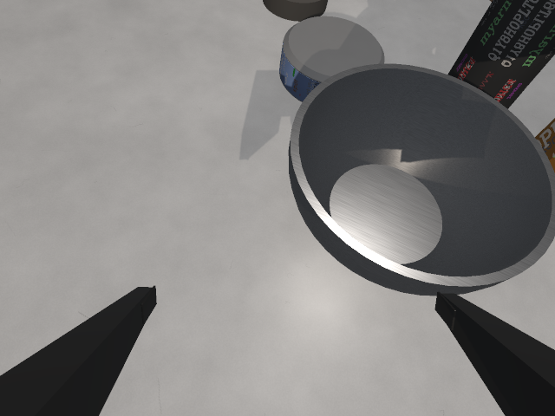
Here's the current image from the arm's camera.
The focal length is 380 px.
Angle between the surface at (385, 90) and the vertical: 11°
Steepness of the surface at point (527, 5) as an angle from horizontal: 90°
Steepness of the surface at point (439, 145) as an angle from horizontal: 56°
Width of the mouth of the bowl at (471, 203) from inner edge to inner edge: 14.5 cm
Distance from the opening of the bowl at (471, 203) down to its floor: 6.3 cm
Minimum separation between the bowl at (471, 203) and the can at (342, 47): 2.6 cm
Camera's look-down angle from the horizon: 59°
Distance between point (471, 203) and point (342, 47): 15.8 cm
